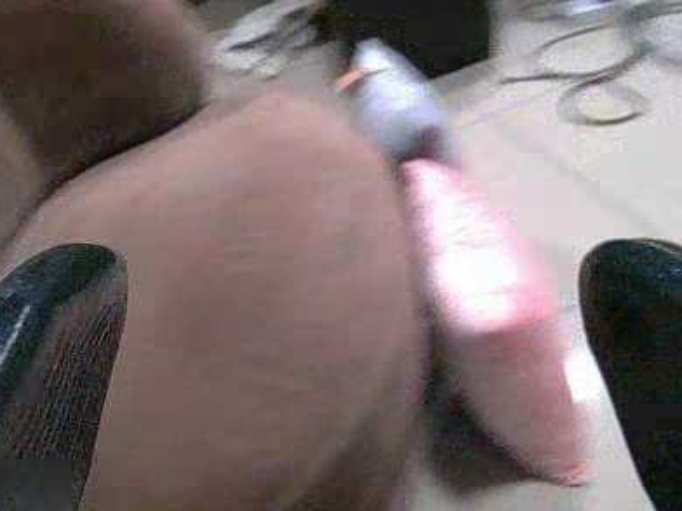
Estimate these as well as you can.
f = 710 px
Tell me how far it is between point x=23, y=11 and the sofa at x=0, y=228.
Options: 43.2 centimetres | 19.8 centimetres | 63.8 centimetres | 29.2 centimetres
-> 29.2 centimetres
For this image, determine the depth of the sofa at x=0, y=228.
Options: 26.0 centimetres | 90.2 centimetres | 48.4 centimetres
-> 90.2 centimetres
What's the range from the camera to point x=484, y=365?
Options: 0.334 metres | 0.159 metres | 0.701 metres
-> 0.701 metres
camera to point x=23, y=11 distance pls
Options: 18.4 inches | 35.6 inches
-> 35.6 inches
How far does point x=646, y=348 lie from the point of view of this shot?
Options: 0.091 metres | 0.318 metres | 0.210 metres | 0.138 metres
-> 0.091 metres
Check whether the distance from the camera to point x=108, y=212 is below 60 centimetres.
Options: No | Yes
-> No
